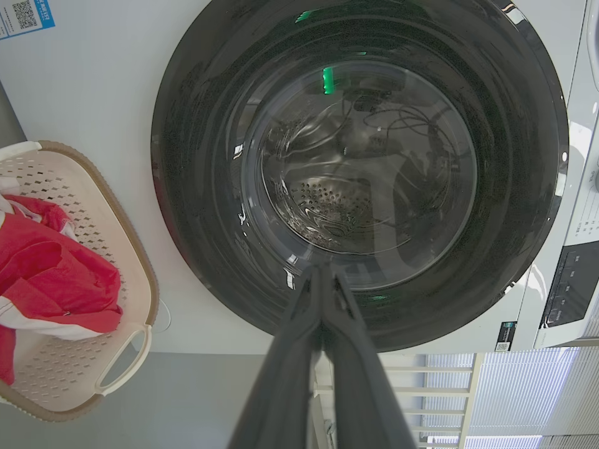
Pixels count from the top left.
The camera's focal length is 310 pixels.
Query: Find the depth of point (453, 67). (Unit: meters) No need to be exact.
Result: Roughly 0.27 m from the viewpoint.
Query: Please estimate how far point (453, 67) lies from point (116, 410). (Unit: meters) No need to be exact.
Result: It comes to 0.72 m.
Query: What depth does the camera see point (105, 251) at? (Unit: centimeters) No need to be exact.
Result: 44 cm, roughly.
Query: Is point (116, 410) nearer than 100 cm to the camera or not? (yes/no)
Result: yes
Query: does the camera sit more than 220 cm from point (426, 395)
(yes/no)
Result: no
